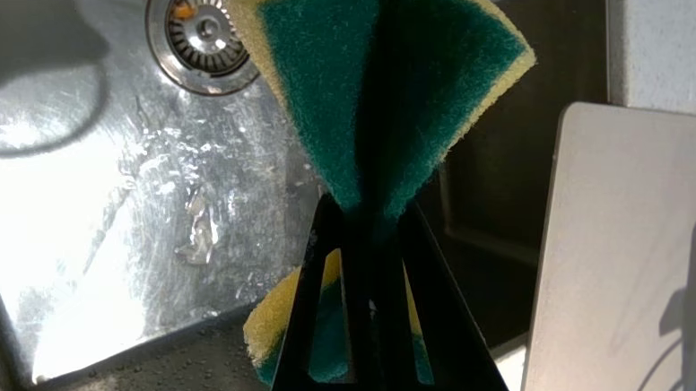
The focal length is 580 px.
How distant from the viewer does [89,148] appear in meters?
0.47

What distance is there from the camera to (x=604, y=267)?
0.50 metres

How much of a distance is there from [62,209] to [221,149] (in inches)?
5.78

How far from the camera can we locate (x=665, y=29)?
497 millimetres

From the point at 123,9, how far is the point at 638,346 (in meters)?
0.54

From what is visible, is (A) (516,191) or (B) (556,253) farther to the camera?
(A) (516,191)

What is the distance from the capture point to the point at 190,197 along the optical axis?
524 millimetres

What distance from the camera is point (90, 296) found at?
0.48m

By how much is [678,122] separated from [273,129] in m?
0.36

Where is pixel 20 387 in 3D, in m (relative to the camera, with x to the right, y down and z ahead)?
(-0.268, 0.157, 0.454)

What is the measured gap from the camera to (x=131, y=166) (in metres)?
0.49

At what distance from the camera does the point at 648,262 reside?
0.53 m

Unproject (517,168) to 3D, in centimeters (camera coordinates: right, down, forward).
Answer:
(16.6, -2.6, 59.0)

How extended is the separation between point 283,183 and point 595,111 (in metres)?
0.28

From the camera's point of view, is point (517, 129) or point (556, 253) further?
point (517, 129)

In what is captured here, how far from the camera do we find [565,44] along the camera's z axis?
0.52m
